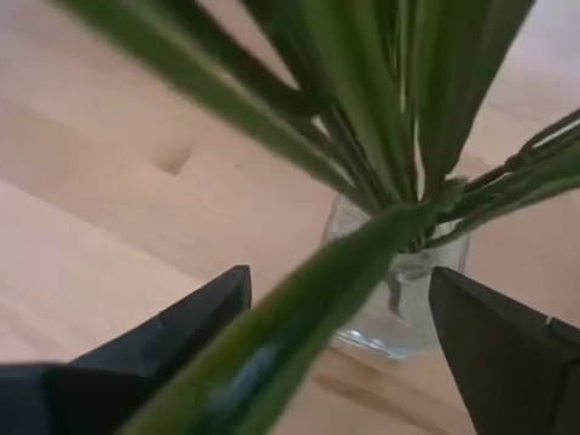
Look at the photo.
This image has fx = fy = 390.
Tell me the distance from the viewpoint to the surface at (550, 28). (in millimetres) 275
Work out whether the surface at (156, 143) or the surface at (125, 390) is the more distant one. surface at (156, 143)
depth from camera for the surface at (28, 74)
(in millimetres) 269
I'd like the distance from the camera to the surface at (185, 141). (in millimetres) 244
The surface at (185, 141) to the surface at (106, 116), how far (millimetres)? 55
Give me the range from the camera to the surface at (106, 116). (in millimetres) 254
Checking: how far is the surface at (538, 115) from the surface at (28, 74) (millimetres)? 335
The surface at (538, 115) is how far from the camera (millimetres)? 241
